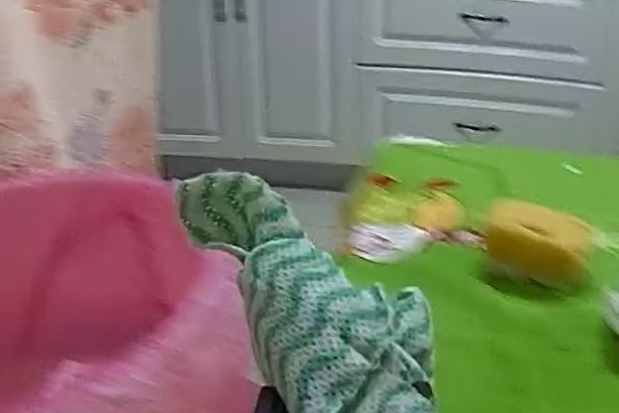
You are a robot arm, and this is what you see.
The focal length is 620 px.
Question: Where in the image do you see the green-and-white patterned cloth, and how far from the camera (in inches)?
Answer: (343, 367), 4.2 in

